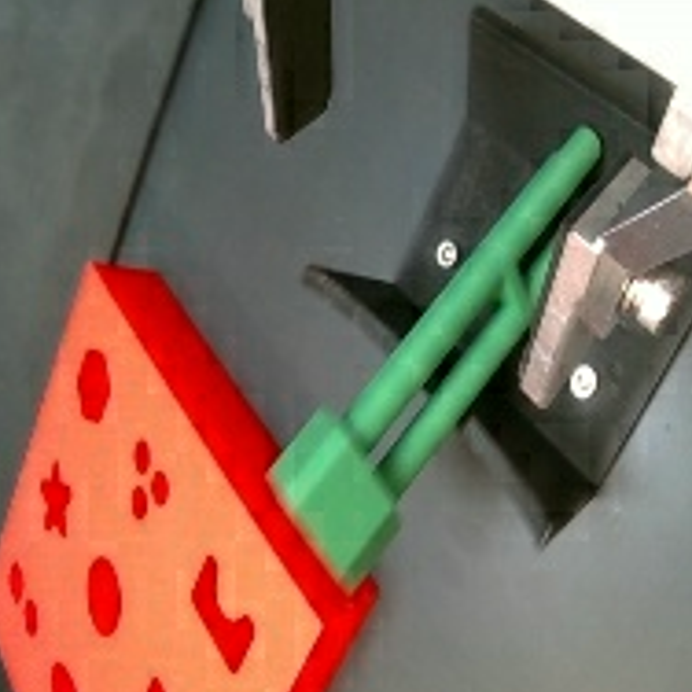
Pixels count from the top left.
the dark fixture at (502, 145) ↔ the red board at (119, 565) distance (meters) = 0.276
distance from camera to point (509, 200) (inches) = 10.0
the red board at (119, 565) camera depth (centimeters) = 34.4
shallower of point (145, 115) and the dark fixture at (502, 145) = dark fixture at (502, 145)
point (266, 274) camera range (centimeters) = 34.7
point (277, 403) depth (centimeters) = 34.0
